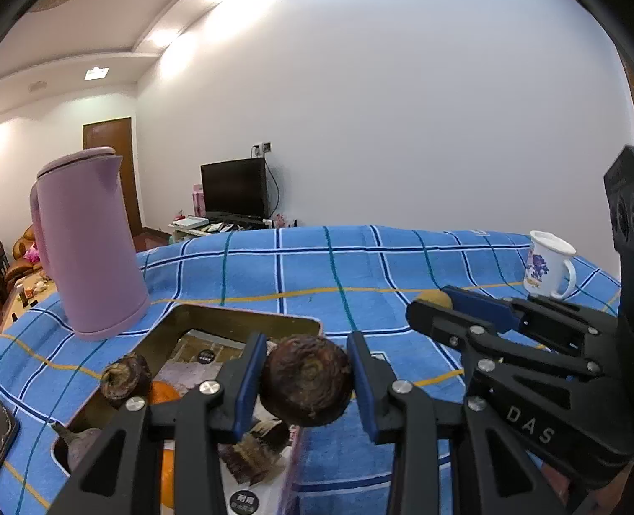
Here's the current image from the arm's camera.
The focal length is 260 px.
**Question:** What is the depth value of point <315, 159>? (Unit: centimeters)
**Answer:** It's 156.5 cm away.

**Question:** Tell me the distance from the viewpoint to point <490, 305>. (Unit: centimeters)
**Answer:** About 12.3 cm from the camera.

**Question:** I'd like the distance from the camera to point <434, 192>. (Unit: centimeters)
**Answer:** It's about 123.7 cm away.

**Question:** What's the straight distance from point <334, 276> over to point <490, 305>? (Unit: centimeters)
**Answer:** It's about 24.0 cm.

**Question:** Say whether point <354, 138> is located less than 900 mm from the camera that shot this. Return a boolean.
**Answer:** False

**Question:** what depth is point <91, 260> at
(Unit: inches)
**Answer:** Point <91, 260> sits about 8.2 in away.

